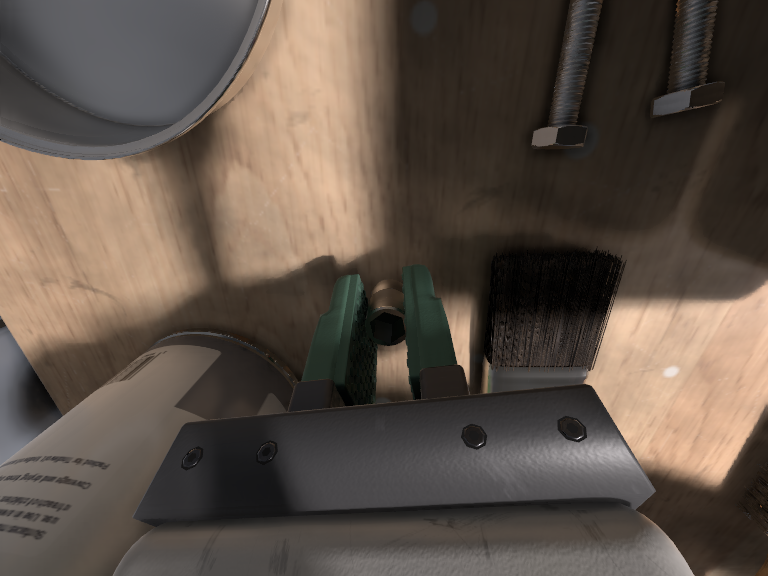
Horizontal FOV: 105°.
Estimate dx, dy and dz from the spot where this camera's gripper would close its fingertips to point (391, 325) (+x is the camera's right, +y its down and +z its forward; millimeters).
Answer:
(1, 10, -1)

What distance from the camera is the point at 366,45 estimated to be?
0.362ft

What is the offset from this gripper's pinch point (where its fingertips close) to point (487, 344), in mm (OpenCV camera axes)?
(52, 23, 23)

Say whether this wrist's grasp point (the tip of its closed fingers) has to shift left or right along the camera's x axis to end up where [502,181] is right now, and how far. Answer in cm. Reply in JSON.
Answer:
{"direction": "right", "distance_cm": 4.9}

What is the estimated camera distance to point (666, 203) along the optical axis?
12.7 centimetres

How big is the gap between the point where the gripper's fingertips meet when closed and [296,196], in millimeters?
65

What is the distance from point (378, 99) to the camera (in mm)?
117

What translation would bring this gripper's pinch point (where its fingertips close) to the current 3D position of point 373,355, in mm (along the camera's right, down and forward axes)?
(-7, 22, -8)

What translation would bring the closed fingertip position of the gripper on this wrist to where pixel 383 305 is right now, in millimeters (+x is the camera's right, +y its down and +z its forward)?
(-2, 0, -18)

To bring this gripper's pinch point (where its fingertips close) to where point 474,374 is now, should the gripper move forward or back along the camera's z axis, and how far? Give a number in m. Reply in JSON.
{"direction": "forward", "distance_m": 0.042}

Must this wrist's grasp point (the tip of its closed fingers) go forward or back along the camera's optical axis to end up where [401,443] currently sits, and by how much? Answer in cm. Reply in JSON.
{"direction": "back", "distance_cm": 7.3}

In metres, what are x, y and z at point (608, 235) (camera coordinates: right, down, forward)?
(0.103, -0.024, 0.135)

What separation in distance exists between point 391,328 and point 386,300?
0.057ft

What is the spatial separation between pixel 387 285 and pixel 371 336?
25 mm

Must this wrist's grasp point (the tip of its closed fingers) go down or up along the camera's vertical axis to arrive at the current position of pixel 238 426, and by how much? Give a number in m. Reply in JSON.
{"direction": "down", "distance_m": 0.026}

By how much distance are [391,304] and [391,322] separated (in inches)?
0.76

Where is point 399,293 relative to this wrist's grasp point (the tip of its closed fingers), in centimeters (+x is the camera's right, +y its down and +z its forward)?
(0.4, -0.4, -0.6)

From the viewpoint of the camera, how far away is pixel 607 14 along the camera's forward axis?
102mm

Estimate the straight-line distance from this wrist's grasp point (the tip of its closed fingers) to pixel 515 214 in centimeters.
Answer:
7.0

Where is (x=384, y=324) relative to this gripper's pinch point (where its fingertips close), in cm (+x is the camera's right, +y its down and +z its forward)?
(-0.2, 0.9, -0.2)
